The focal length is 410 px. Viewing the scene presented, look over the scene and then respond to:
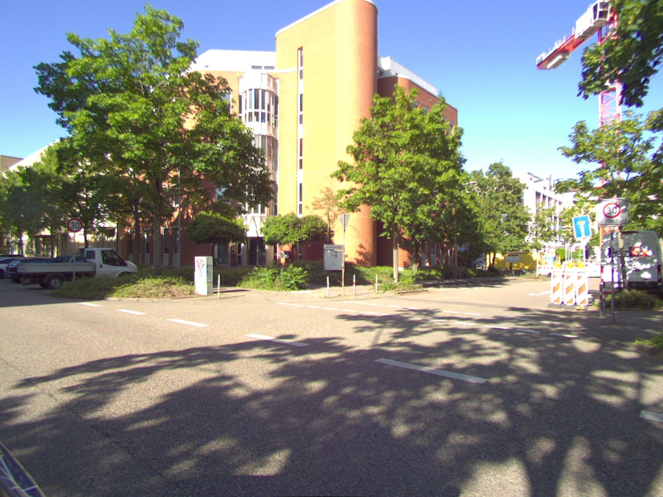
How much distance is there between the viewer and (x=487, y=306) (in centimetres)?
1347

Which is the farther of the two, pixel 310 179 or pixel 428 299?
pixel 310 179

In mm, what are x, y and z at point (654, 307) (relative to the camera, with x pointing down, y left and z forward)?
(1754, -9909, 12886)

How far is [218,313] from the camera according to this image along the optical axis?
1071 centimetres

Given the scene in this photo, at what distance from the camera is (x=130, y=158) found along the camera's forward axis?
17.0m

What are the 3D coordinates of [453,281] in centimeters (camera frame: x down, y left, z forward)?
(216, -831, 2828)

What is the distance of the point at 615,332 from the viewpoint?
856 centimetres

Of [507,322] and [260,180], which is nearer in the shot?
[507,322]

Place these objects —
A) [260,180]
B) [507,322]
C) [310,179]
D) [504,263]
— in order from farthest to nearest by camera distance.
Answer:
[504,263] → [310,179] → [260,180] → [507,322]

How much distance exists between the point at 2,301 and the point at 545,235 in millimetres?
39695

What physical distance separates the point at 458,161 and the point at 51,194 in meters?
30.2

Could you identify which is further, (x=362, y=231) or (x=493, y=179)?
(x=493, y=179)

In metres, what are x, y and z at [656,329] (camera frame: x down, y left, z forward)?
(1.62, -6.65, 8.59)

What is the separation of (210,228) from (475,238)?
18.9 m

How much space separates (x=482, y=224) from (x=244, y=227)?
1645 cm

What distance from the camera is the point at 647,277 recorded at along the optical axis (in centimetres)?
1589

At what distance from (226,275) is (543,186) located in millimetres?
68452

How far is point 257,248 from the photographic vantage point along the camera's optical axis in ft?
108

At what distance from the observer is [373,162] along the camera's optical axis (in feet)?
61.7

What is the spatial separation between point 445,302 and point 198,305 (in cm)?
845

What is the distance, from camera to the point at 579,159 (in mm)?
15386

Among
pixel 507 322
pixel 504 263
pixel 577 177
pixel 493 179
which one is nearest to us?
pixel 507 322

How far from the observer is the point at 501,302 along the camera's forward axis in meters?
14.8
